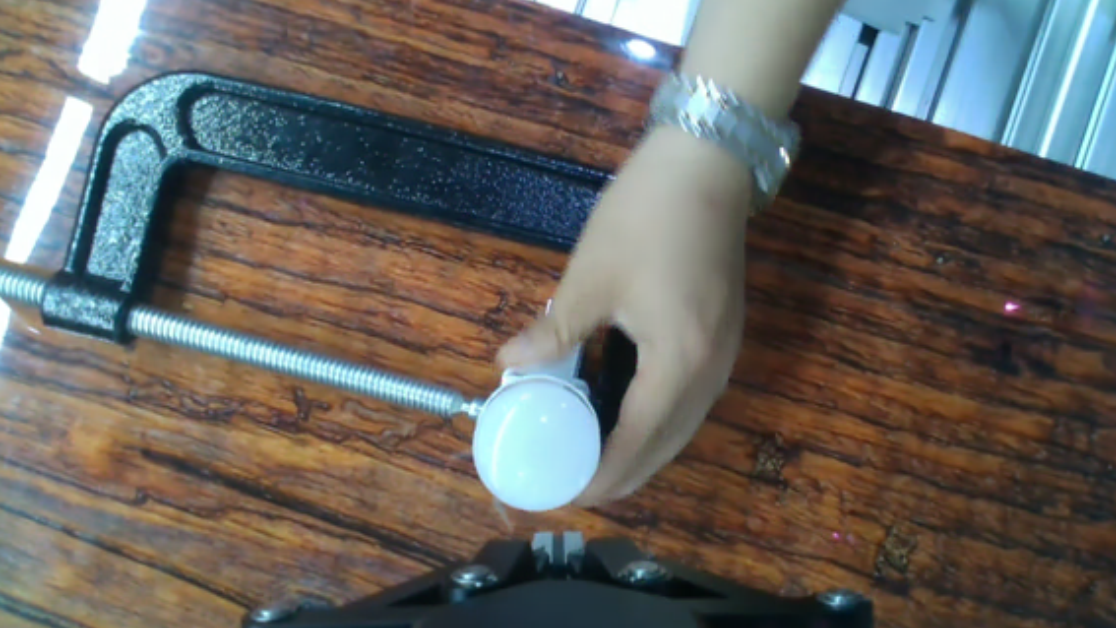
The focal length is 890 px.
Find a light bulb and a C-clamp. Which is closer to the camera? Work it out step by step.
Light bulb: pixel (538, 441), depth: about 33.2 cm
C-clamp: pixel (335, 146), depth: about 42.6 cm
Comparison: 33.2 < 42.6
Answer: light bulb
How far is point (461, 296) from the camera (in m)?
0.44
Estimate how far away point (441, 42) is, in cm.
44.0
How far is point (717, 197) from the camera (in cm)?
32.9
